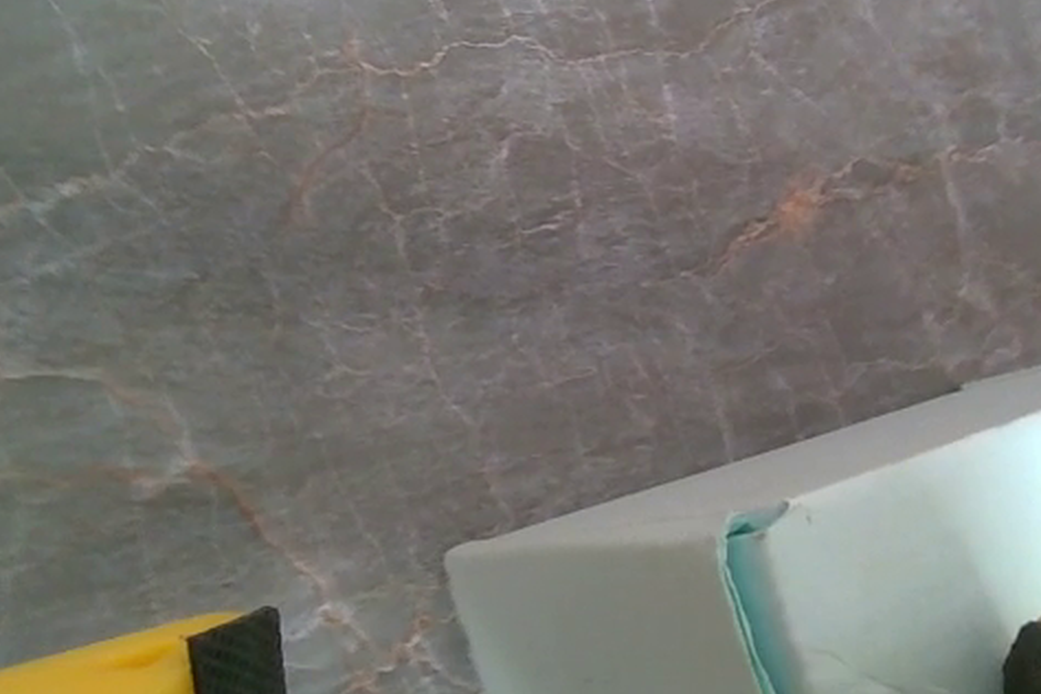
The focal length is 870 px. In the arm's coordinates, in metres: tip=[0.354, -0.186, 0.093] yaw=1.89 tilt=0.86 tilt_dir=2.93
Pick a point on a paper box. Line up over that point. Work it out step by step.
Paper box: pixel (750, 653)
Going straight down, the gripper lands at: (645, 655)
Gap right in the image ≈ 0.004 m
Gap up in the image ≈ 0.001 m
Image right, in the arm's axes = (cos(yaw), sin(yaw)) = (cos(1.89), sin(1.89)) = (-0.314, 0.949)
Image up, in the arm's axes = (-sin(yaw), cos(yaw)) = (-0.949, -0.314)
Move = gap right · image right + gap up · image up = 0.004 · (-0.314, 0.949) + 0.001 · (-0.949, -0.314) = (-0.002, 0.003) m
New position = tip + move = (0.354, -0.186) + (-0.002, 0.003) = (0.352, -0.183) m
Distance to move = √((-0.002)² + 0.003²) = 0.004 m
Lined up to begin with (within 0.02 m)? 0.004 < 0.02, so yes
